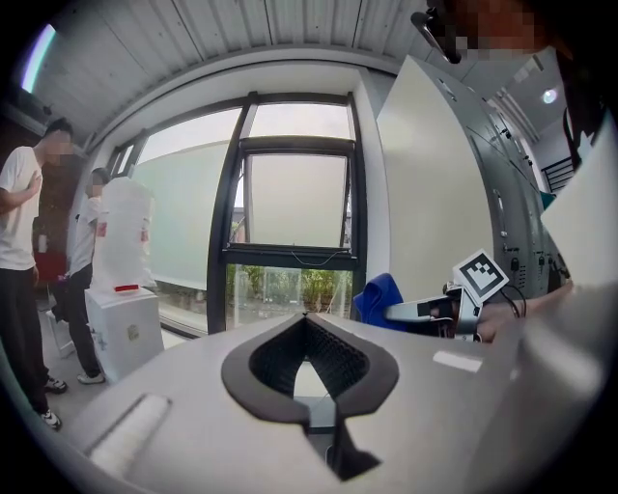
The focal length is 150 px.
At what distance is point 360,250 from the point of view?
2.734 feet

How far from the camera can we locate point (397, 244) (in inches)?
20.66

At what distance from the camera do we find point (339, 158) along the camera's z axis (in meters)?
1.026

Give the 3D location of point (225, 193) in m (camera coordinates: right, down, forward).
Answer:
(-0.526, -0.339, 0.849)

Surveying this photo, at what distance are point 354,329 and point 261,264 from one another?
2.751 feet

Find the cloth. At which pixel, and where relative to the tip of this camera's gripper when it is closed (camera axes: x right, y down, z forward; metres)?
(379,294), offset (0.115, 0.031, 0.116)

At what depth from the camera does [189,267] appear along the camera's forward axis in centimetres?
92.5

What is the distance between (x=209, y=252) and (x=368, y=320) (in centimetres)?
93.7

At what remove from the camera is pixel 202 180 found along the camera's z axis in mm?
971

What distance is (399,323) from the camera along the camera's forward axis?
20.1 centimetres

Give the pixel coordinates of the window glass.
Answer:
(294, 213)

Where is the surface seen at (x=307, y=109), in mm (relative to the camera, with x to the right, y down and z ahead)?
(9, -1240, 1042)

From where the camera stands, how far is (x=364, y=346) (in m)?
0.061

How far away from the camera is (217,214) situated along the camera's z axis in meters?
0.836

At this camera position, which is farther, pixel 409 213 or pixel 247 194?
pixel 247 194

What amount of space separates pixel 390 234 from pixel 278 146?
963 millimetres

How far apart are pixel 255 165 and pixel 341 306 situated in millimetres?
1274

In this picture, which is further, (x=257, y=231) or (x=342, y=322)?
(x=257, y=231)

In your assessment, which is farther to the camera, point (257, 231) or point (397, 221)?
point (257, 231)
